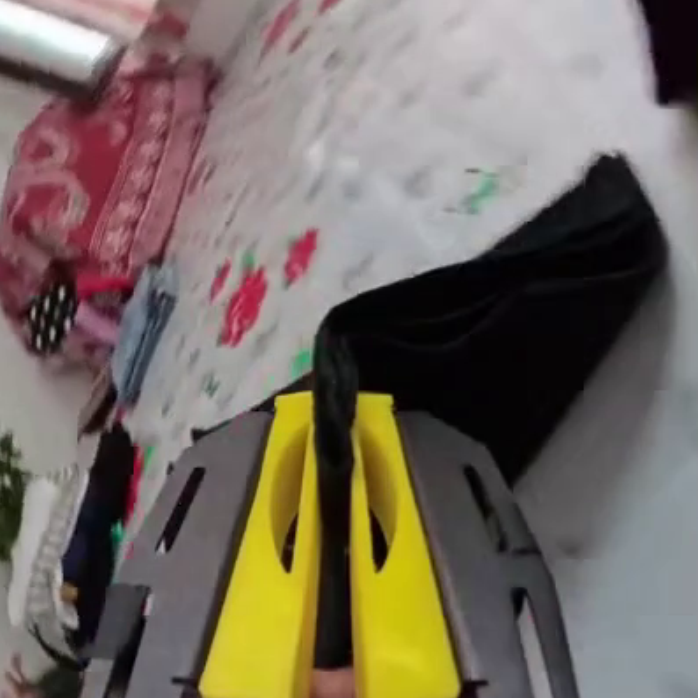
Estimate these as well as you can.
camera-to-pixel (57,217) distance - 1.64 meters
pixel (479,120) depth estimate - 0.53 meters
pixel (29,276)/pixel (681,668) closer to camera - pixel (681,668)
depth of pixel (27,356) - 1.96 meters
